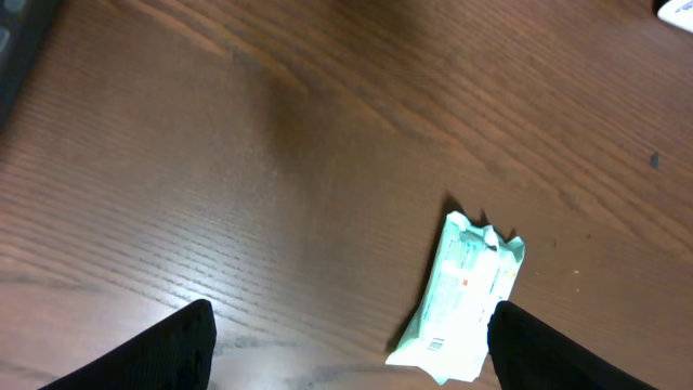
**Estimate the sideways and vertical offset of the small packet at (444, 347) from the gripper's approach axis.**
7.6 cm right / 15.7 cm down

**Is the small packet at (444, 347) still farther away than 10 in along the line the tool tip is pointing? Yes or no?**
no

